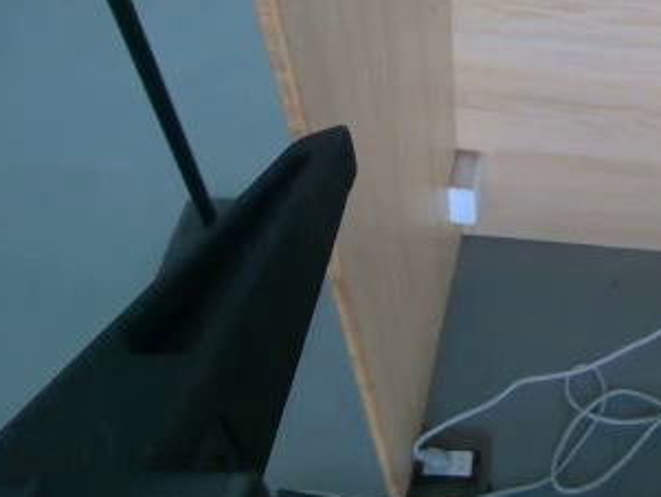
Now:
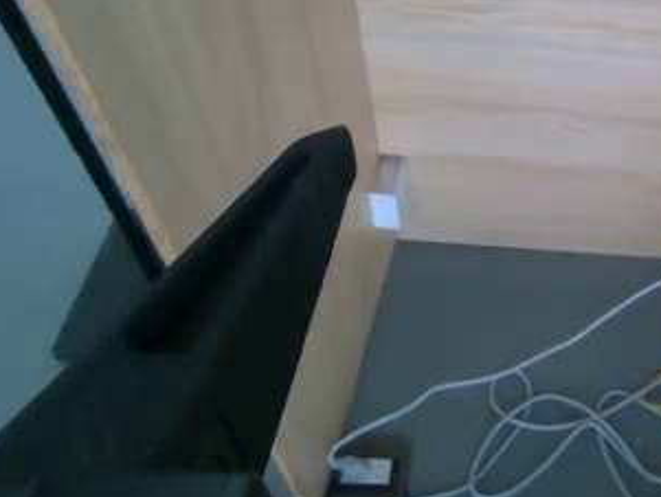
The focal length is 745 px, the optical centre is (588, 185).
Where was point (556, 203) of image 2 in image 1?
[627, 200]
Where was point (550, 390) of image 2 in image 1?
[624, 385]
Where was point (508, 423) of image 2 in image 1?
[585, 417]
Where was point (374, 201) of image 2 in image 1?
[452, 196]
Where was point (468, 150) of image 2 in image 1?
[546, 147]
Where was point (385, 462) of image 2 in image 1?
[466, 455]
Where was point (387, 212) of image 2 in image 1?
[465, 207]
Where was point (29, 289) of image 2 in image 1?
[103, 279]
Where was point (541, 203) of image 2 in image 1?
[612, 200]
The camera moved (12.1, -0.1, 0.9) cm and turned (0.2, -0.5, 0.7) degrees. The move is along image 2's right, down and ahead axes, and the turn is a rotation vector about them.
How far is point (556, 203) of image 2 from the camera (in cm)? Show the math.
Same point in image 1: (627, 200)
Lens distortion: small
With the camera's turn undone = (627, 200) rotated by (-0.2, 0.5, -0.7) degrees = (634, 202)
Disparity in x = 634 - 556 = 78 px
Pixels from centre = 634 - 588 = 46 px
Depth = (focal length * move right - pixels from centre * move ahead) / disparity = (745 * 12.1 - 46 * 0.9) / 78 = (9014.5 - 41.4) / 78 = 8973.1 / 78 = 115.0 cm
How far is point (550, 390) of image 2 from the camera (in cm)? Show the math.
Same point in image 1: (624, 385)
Lens distortion: small
With the camera's turn undone = (624, 385) rotated by (-0.2, 0.5, -0.7) degrees = (633, 387)
Disparity in x = 633 - 550 = 83 px
Pixels from centre = 633 - 588 = 45 px
Depth = (focal length * move right - pixels from centre * move ahead) / disparity = (745 * 12.1 - 45 * 0.9) / 83 = (9014.5 - 40.5) / 83 = 8974 / 83 = 108.1 cm
